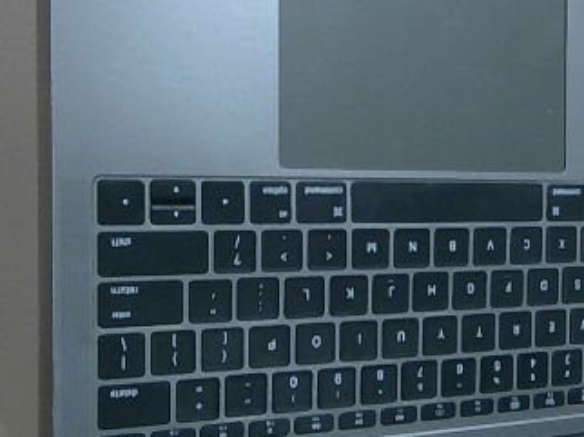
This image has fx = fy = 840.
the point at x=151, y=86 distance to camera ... 31 centimeters
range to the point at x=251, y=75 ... 32 centimeters
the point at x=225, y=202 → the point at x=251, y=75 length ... 5 centimeters
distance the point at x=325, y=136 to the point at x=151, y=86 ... 7 centimeters
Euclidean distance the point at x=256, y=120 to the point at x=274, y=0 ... 5 centimeters
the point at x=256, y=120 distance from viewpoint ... 33 centimeters
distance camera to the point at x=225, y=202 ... 32 centimeters
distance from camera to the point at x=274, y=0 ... 33 centimeters
